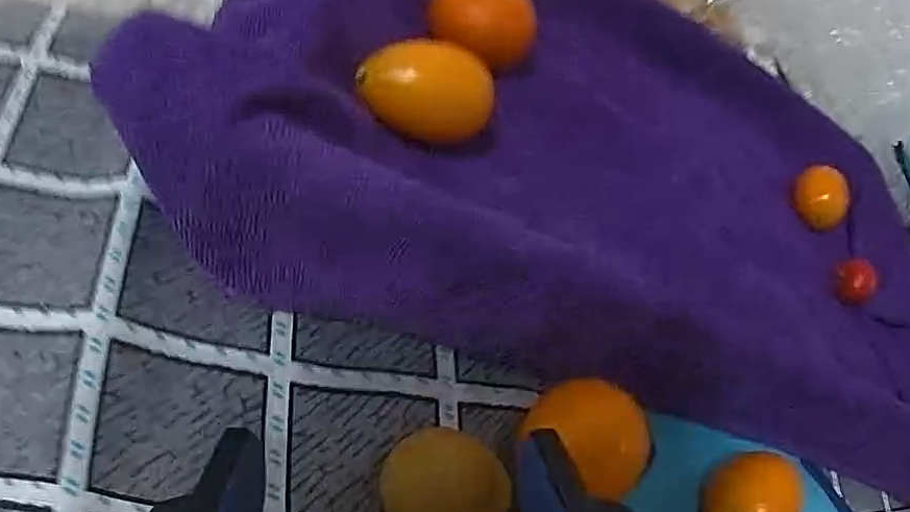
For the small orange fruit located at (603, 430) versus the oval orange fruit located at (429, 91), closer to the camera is the small orange fruit.
